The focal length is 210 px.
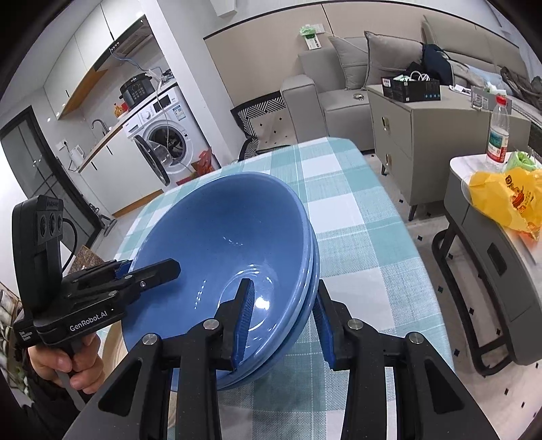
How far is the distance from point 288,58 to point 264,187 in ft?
5.91

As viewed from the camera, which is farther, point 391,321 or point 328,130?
point 328,130

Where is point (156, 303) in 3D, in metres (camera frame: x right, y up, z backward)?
(-0.115, -0.064, -0.161)

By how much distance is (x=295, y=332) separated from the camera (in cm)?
9.1

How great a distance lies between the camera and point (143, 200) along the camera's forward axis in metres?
1.88

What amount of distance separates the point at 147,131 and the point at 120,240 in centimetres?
109.9

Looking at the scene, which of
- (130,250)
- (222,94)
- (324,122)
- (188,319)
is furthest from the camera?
(222,94)

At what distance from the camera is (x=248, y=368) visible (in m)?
0.08

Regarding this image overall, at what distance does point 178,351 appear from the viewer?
6.6cm

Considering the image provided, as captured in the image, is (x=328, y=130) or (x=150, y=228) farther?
(x=328, y=130)

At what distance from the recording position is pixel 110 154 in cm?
141.5

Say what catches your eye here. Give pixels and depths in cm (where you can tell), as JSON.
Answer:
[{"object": "small side table", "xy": [479, 240]}, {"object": "washing machine", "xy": [166, 135], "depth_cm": 127.3}, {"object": "yellow bag", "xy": [508, 200]}, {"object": "black cooker", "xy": [137, 89], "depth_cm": 102.4}, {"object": "plastic bottle", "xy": [498, 135]}]

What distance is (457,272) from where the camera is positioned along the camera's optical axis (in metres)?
0.53

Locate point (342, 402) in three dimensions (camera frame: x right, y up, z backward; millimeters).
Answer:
(58, -156, -139)

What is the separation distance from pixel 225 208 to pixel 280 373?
176 millimetres

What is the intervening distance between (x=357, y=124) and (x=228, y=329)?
121.1 centimetres

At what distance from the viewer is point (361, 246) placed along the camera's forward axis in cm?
25.2

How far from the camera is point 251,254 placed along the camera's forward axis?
19.3 centimetres
